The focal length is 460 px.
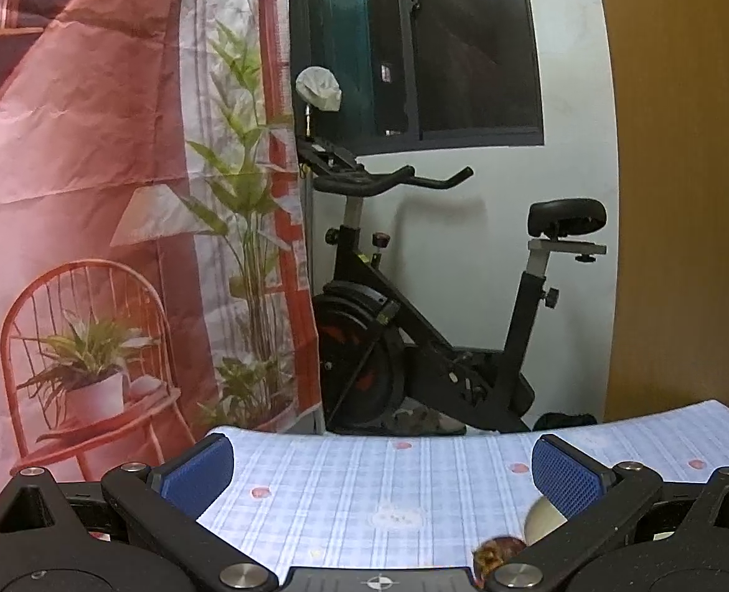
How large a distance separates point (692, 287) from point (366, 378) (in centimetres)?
103.1

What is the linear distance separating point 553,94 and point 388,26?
78.7cm

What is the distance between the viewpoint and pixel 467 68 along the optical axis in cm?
148.0

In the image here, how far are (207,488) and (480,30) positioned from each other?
1.69 meters

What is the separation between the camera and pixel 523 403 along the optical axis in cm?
124.9

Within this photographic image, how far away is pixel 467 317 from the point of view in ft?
5.10

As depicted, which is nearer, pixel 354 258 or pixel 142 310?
pixel 142 310

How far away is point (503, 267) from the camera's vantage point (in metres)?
1.45

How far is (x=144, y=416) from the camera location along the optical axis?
934 millimetres

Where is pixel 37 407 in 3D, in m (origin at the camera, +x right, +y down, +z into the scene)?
(-0.633, 0.201, 0.715)

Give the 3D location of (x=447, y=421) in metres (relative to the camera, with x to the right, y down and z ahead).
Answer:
(0.287, 0.430, 1.547)

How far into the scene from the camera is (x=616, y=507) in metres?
0.07

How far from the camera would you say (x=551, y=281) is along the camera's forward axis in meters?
1.37

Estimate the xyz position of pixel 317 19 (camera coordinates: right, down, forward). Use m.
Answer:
(-0.222, -1.244, 1.823)

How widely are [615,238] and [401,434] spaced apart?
0.97m

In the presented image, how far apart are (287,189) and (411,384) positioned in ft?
2.27

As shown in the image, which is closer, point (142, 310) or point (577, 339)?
point (142, 310)

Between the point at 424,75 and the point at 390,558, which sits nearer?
the point at 390,558

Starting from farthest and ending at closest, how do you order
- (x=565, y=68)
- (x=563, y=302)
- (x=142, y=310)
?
(x=563, y=302) → (x=565, y=68) → (x=142, y=310)

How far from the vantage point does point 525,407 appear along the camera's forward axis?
4.091 feet

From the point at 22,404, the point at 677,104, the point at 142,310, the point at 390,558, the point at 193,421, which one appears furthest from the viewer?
the point at 193,421

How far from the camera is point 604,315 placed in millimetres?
1315

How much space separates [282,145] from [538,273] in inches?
30.31
